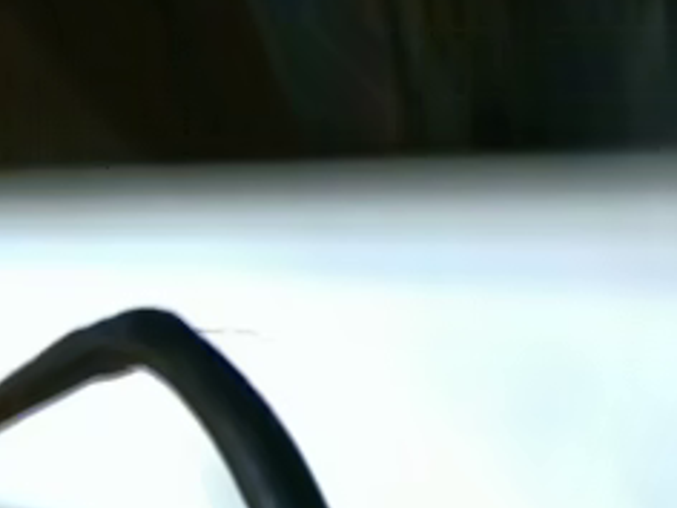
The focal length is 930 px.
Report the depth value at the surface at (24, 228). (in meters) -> The depth is 0.720 metres.
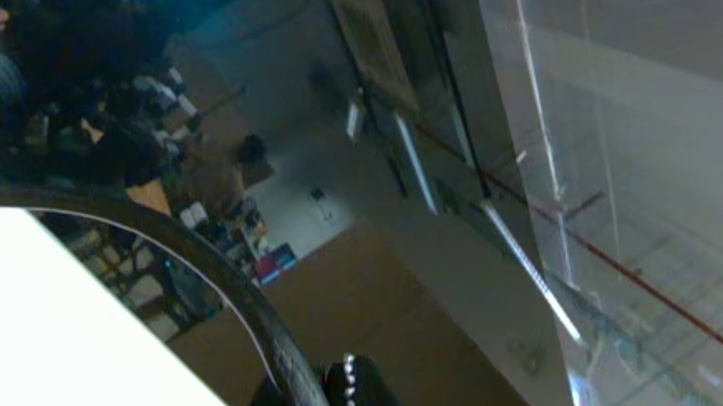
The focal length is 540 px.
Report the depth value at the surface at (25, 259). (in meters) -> The depth is 0.398 metres.
